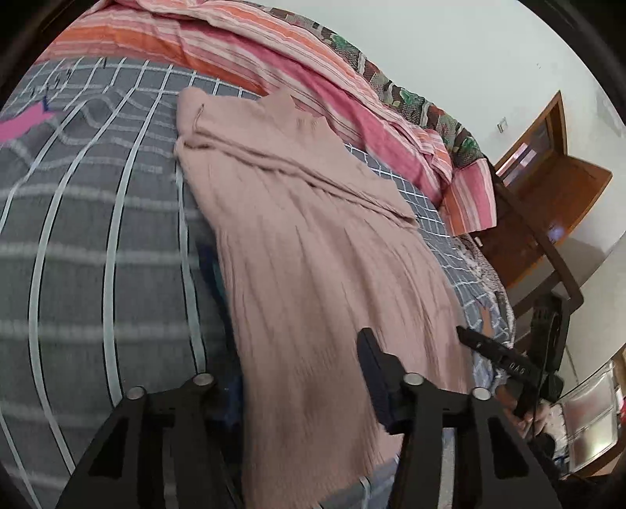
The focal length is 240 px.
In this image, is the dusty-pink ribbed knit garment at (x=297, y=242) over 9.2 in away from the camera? no
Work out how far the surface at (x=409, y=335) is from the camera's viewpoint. 17.5 cm, roughly.
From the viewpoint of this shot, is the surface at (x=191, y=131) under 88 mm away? no
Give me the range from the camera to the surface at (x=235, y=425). Roughly 6.7 cm.
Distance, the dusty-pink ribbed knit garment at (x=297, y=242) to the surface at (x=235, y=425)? That's roughly 11.4 cm.
